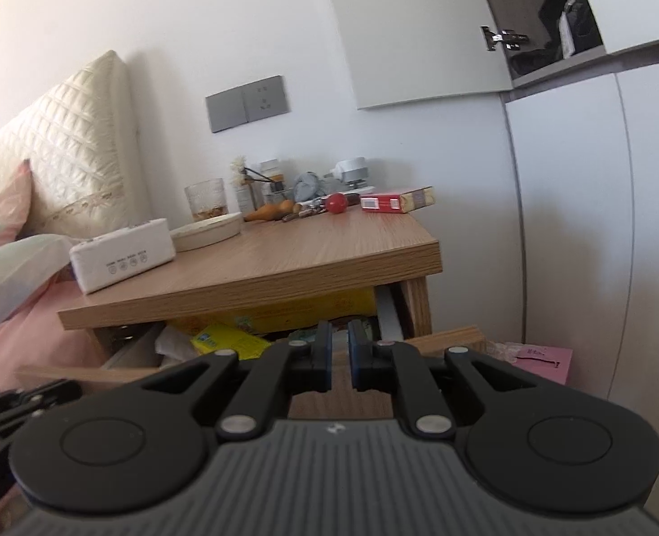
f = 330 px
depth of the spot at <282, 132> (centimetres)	64.8
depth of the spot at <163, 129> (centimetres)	64.8
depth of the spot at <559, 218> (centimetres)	50.9
